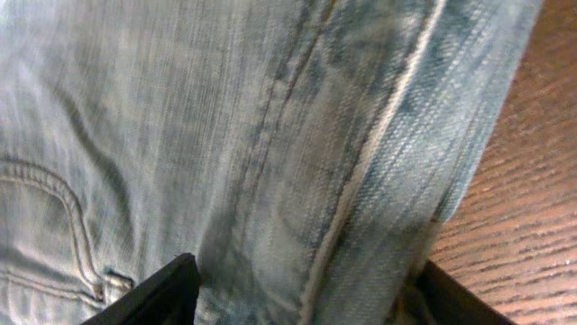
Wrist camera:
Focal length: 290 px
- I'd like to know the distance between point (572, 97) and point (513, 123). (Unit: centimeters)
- 1.4 cm
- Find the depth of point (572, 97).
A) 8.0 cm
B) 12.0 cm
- A)
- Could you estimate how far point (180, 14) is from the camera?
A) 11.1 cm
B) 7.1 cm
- A)
